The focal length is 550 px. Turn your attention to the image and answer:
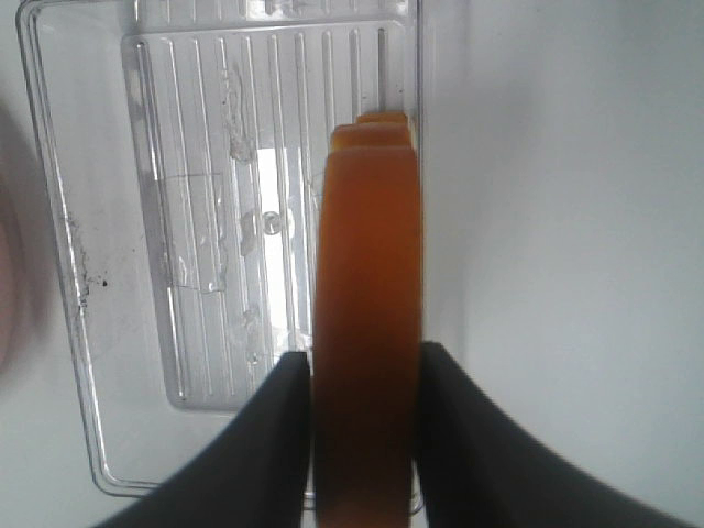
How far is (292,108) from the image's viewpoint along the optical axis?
23.0cm

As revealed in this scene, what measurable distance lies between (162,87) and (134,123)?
20 mm

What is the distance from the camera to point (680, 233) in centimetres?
22.0

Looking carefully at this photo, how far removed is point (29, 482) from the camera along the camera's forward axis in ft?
0.97

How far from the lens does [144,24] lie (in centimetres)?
22.8

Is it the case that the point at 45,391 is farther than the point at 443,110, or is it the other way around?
the point at 45,391

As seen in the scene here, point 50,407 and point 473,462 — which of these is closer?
point 473,462

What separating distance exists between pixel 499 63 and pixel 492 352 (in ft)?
0.40

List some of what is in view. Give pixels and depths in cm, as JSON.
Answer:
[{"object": "bread slice", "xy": [367, 309], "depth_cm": 9.3}]

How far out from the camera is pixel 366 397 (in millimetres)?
95

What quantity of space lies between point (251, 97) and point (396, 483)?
177mm

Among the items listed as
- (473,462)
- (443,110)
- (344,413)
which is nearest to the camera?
(473,462)

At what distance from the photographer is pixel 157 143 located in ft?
0.79

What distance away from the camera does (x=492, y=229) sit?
0.23m

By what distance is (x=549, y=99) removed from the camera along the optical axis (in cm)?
21.5

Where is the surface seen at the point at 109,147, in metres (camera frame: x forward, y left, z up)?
(0.244, 0.107, 0.042)

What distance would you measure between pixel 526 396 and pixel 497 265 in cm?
6.2

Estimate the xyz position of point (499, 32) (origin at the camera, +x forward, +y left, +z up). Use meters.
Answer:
(0.212, -0.057, 0.081)
